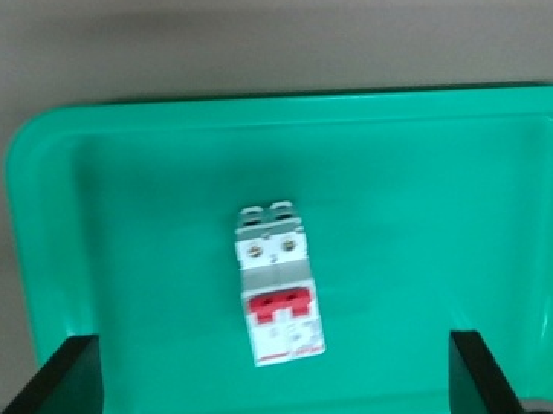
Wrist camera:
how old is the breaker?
Can't tell from a photo.
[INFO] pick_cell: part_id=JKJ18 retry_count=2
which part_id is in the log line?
The part_id is JKJ18.
What does the breaker @ 277,286 measure lengthwise? Answer in a sentence.
The longest measurement of the breaker @ 277,286 is around 3.2 inches.
How wide is the breaker @ 277,286 from the gripper's point of view? Answer in a sentence.
Edge to edge, the breaker @ 277,286 spans 1.4 inches.
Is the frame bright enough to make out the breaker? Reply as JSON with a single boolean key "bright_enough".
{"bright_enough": true}
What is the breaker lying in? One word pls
Tray
